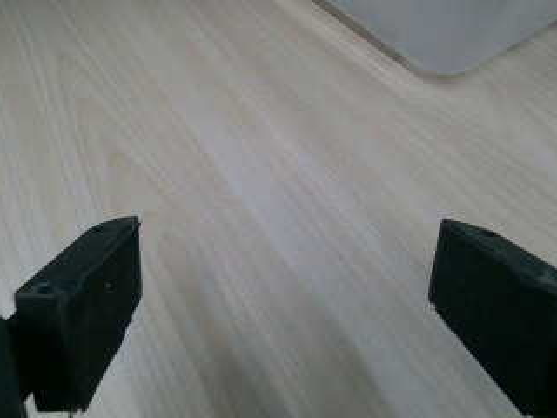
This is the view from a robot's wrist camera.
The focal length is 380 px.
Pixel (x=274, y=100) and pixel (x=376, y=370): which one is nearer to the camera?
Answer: pixel (x=376, y=370)
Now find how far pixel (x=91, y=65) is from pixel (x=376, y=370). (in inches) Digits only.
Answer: 7.9
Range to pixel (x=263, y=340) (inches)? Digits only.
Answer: 5.1
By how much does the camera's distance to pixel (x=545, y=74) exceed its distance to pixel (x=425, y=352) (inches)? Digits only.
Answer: 3.3
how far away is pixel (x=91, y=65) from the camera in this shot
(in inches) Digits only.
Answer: 7.8
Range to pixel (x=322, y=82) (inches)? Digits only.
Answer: 7.9
